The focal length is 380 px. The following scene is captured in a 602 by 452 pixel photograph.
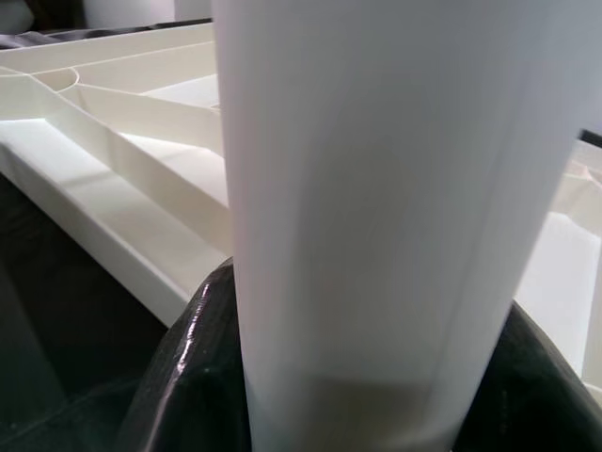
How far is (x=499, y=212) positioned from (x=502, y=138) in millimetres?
11

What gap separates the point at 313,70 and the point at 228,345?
41 millimetres

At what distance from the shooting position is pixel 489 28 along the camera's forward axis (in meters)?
0.041

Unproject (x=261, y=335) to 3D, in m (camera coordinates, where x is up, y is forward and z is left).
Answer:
(-0.017, 0.055, 0.006)

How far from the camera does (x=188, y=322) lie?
62 mm

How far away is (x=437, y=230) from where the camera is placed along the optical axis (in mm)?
50

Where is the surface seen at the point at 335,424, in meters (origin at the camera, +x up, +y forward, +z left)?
(-0.030, 0.055, -0.005)

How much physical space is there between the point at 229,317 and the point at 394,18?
48 mm

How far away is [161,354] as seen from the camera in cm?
6.0

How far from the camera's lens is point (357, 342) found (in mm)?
52

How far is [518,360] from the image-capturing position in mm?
57

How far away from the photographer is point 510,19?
0.040 m

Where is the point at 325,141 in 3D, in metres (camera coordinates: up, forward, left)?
(0.010, 0.048, -0.003)

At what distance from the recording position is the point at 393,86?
4.3 cm

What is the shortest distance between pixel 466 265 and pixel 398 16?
33 millimetres

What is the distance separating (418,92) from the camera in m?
0.043
